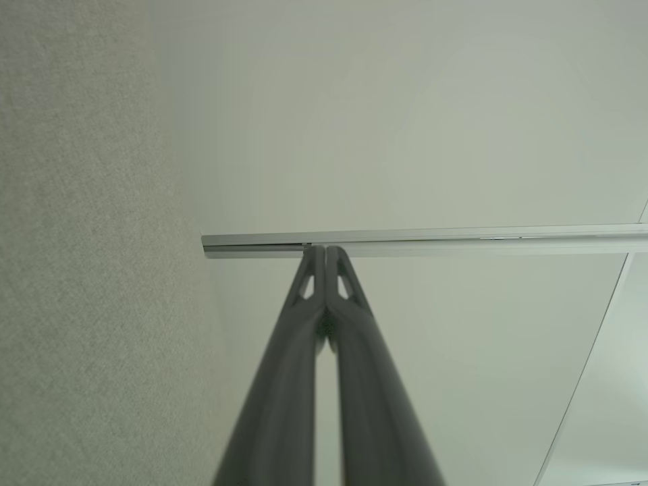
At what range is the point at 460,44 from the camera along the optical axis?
0.58m

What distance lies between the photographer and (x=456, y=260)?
2.560 feet

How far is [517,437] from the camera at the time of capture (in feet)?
3.25

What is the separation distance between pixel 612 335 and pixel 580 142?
56.4cm

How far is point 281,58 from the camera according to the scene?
0.60 metres

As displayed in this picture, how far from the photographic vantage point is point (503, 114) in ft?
2.07

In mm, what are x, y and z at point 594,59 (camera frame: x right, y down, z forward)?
(513, -347, 581)

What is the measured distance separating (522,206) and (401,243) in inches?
10.89

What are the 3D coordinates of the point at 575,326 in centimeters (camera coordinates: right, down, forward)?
(67.4, 22.4, 85.9)

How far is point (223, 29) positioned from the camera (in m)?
0.58

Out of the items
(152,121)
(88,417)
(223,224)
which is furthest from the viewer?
(223,224)

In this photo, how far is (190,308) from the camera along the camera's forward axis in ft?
1.26

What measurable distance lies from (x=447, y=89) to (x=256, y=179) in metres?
0.42

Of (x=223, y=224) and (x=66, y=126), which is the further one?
(x=223, y=224)

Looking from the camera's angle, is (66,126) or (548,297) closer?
(66,126)

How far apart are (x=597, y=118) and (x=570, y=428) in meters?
0.89

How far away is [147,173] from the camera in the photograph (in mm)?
301

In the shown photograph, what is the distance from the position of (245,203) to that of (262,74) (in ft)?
0.86

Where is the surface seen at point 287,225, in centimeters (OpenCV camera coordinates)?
(-7.9, -4.2, 74.6)

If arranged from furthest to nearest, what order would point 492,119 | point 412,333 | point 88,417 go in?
point 412,333 → point 492,119 → point 88,417

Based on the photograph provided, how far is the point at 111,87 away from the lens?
9.89 inches

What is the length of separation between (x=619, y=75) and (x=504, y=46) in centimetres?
24.5

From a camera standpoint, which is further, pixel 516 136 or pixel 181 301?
pixel 516 136
